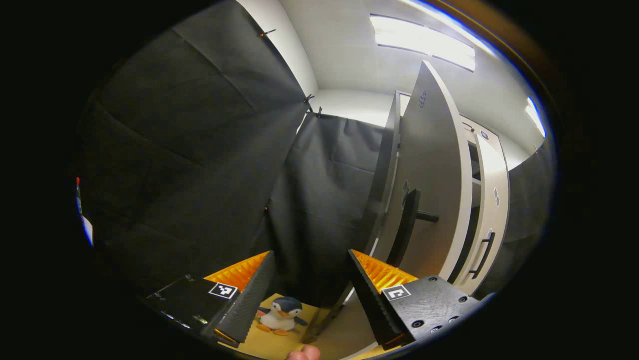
Along the camera's viewing axis, the surface at (235,89) is 429 mm out.
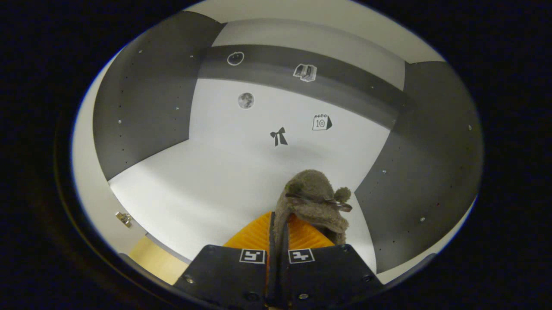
Along the camera's viewing axis, the surface at (224,90) is 268 mm out.
